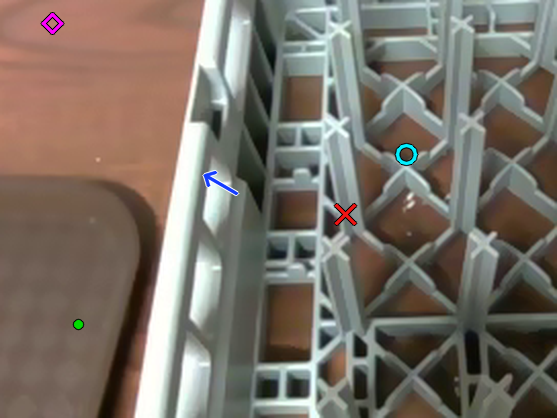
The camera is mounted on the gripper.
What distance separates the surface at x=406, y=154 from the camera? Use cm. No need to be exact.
35
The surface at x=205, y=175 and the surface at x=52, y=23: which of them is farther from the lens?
surface at x=52, y=23
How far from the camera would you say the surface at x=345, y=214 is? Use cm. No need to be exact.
32
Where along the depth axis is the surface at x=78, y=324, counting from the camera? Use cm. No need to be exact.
34
